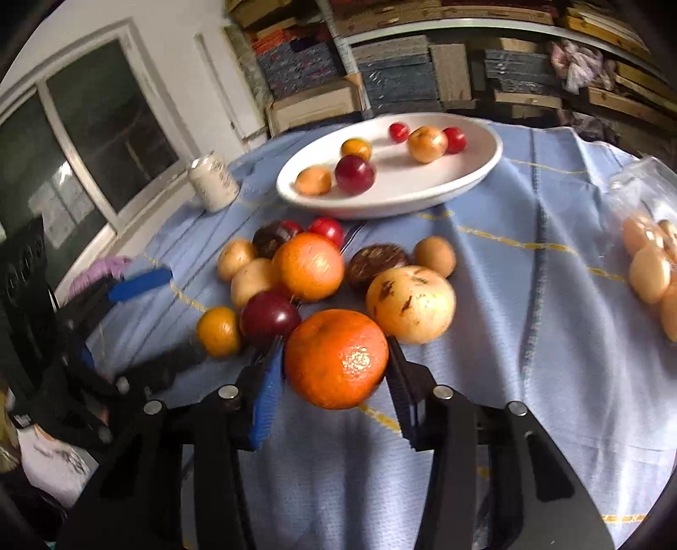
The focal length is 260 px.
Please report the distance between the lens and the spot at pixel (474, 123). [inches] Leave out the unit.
9.6
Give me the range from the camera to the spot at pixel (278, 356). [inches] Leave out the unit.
4.1
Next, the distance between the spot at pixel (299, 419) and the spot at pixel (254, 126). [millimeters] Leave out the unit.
1731
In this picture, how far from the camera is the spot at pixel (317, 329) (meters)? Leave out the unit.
0.105
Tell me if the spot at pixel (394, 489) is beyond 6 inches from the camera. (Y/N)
N
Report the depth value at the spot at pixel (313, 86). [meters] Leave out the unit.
1.223
